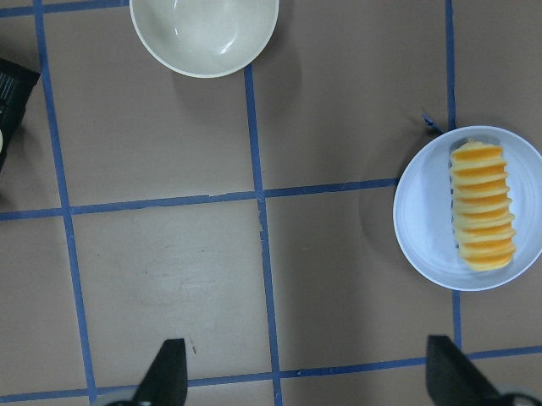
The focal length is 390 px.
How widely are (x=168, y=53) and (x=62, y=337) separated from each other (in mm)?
379

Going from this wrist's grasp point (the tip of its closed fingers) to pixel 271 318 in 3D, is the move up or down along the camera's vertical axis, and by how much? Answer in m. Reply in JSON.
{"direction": "down", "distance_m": 0.090}

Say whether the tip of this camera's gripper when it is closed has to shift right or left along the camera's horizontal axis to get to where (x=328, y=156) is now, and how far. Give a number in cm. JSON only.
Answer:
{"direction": "right", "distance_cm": 5.5}

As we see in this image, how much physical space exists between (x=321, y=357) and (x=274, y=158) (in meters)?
0.266

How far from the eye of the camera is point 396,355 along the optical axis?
517mm

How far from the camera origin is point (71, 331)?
0.503 m

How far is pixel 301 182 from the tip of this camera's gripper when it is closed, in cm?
34.0

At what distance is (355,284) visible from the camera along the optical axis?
505 mm

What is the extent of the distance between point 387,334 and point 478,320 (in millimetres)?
121

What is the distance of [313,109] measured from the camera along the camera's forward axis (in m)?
0.479

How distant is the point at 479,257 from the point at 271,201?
257 millimetres

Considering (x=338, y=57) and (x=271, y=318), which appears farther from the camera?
(x=271, y=318)

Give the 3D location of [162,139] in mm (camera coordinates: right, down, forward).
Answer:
(-135, -79, 479)

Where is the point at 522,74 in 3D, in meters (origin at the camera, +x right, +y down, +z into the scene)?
(0.307, -0.160, 0.481)

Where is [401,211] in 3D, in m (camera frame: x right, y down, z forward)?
(0.160, 0.009, 0.489)

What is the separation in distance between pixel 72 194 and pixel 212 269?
0.195m

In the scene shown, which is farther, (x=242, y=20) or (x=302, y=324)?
(x=302, y=324)

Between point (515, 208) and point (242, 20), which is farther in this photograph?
point (515, 208)

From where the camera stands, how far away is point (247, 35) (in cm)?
44.6

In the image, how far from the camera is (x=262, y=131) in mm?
481

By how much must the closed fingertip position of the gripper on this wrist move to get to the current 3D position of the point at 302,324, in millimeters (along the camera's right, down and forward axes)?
(26, 98, 349)

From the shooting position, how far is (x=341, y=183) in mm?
490

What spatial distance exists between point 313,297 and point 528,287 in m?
0.283

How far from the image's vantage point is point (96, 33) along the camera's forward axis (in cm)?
46.4

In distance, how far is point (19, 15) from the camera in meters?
0.459
